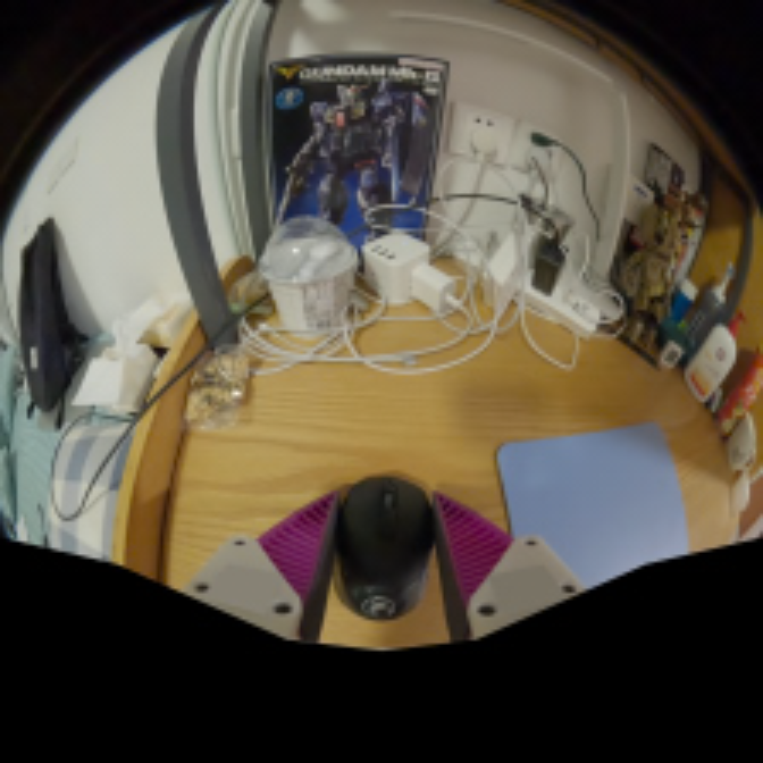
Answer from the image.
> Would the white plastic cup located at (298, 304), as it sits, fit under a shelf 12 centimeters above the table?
Yes.
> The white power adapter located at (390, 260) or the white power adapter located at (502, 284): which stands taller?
white power adapter located at (502, 284)
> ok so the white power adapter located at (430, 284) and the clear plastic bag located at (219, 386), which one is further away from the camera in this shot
white power adapter
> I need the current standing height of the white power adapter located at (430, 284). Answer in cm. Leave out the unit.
4.7
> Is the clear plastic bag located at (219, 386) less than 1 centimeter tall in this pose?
No.
